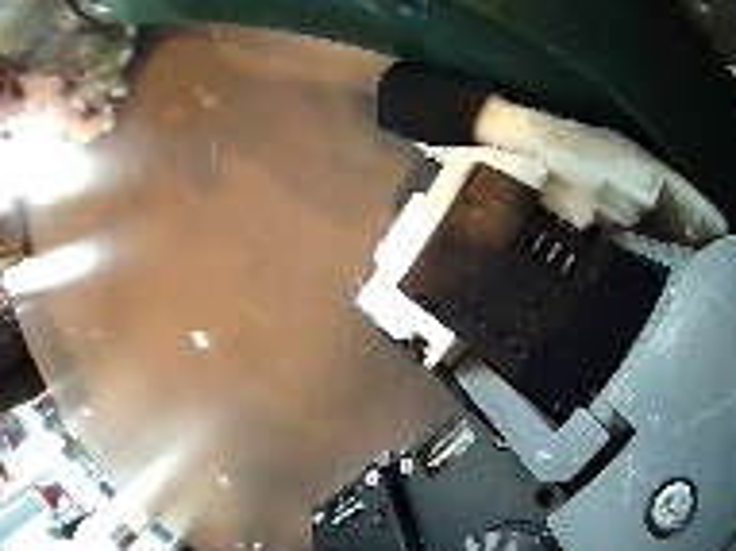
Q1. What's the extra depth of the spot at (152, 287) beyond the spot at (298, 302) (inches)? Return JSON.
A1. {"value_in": 0.9}

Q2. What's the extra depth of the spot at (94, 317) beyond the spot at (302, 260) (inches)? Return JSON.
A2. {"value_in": 2.4}

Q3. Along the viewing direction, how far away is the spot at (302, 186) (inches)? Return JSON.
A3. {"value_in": 4.4}

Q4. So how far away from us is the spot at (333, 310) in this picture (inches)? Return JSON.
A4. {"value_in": 4.8}

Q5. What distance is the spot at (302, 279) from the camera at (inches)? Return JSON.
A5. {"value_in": 4.8}

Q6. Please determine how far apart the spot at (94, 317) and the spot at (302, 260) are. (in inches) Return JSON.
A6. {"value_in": 8.8}

